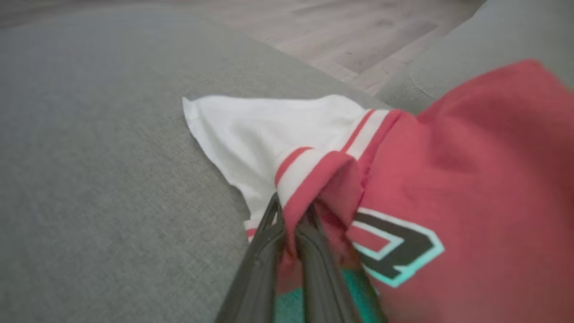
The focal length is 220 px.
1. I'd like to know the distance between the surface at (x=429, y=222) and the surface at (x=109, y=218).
About 15.6 centimeters, straight-line.
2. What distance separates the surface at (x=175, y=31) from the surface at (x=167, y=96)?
Roughly 15.8 centimeters in a straight line.
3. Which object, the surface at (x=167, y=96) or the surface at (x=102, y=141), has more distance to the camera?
That would be the surface at (x=167, y=96).
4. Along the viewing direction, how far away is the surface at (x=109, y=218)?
That's 11.7 centimeters.
